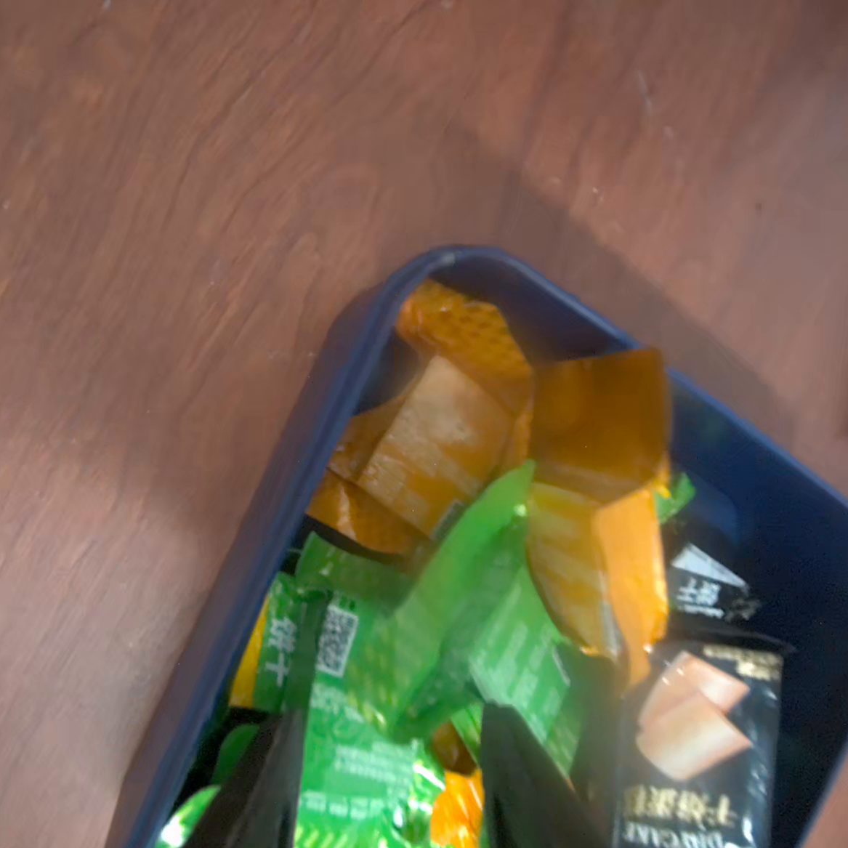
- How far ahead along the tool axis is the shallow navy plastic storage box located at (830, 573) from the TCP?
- 66 millimeters
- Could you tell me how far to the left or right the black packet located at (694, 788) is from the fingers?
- 81 millimeters to the right
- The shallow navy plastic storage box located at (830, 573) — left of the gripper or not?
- Nope
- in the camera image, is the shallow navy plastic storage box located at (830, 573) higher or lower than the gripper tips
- Higher
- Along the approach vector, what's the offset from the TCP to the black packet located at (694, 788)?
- 17 millimeters
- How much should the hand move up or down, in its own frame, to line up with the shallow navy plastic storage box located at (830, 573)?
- 22 millimeters down
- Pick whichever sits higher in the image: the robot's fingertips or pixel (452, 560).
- Pixel (452, 560)
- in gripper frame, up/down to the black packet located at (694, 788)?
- 50 millimeters down
